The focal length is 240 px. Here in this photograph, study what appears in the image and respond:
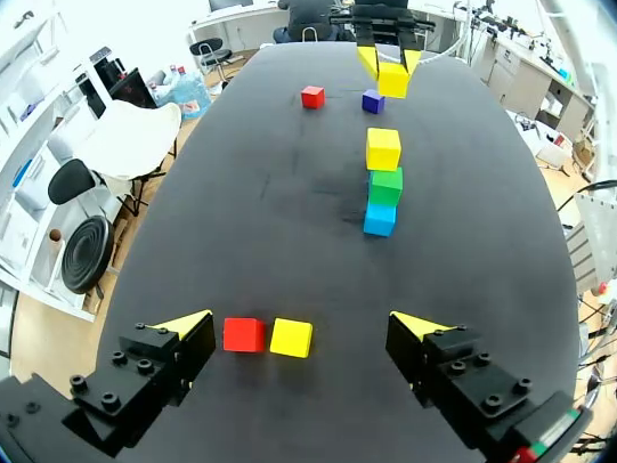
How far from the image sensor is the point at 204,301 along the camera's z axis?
239mm

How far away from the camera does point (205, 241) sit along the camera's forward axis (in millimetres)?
277

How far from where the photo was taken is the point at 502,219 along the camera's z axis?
25.4 cm

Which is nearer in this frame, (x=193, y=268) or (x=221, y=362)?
(x=221, y=362)

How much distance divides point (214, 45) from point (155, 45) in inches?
27.66

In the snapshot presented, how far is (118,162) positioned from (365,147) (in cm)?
115.1

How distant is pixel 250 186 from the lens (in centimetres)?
31.2

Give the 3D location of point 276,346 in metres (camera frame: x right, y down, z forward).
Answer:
(-0.027, 0.098, 0.188)

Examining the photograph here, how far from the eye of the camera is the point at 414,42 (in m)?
0.193

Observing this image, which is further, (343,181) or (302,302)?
(343,181)

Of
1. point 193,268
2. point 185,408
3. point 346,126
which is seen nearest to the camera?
point 185,408

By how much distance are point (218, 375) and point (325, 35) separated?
1937mm

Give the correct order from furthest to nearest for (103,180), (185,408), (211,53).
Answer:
(211,53) > (103,180) > (185,408)

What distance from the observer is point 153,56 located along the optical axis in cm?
144.7

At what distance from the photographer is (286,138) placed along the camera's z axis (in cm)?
35.2

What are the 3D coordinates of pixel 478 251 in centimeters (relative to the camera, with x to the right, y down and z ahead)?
(20.6, 2.5, 23.8)

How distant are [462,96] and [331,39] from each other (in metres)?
1.522

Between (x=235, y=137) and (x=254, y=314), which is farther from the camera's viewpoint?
(x=235, y=137)

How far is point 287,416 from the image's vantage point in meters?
0.177

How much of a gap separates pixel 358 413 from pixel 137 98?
195.0 centimetres

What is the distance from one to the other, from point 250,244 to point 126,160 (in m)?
1.077

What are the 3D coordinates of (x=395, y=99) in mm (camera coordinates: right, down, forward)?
(170, -253, 392)

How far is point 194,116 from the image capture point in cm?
174.7
